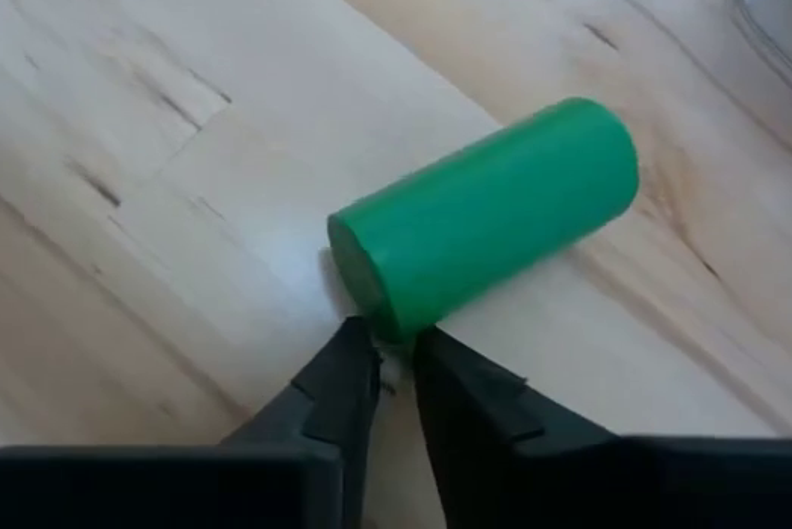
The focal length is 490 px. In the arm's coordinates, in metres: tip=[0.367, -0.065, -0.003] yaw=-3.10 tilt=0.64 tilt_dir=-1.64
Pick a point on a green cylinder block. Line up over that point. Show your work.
Green cylinder block: at (491, 211)
Going straight down, the gripper lands at: (398, 344)
Error right in the image ≈ 0.014 m
Error up in the image ≈ 0.022 m
Image right, in the arm's axes = (cos(yaw), sin(yaw)) = (cos(-3.10), sin(-3.10)) = (-0.999, -0.042)
Image up, in the arm's axes = (-sin(yaw), cos(yaw)) = (0.042, -0.999)
Move = error right · image right + error up · image up = 0.014 · (-0.999, -0.042) + 0.022 · (0.042, -0.999) = (-0.013, -0.023) m
Target = tip + move = (0.367, -0.065) + (-0.013, -0.023) = (0.354, -0.088) m
Length of the move = √((-0.013)² + (-0.023)²) = 0.026 m
Lined up before moving (within 0.02 m)? 0.026 ≥ 0.02, so no
